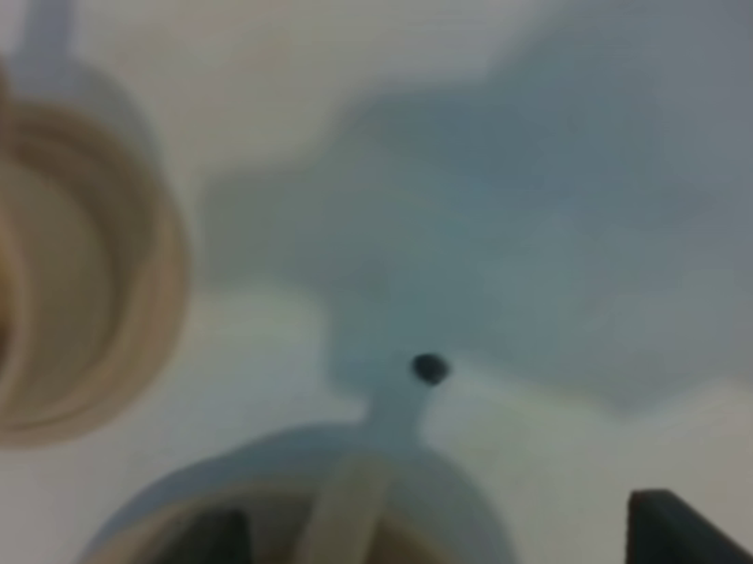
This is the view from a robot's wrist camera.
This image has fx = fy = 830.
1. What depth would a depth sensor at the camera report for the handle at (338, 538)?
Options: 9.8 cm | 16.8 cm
16.8 cm
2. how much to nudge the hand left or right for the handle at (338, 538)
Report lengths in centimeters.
left 1.4 cm
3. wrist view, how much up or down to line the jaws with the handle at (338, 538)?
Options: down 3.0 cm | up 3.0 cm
down 3.0 cm
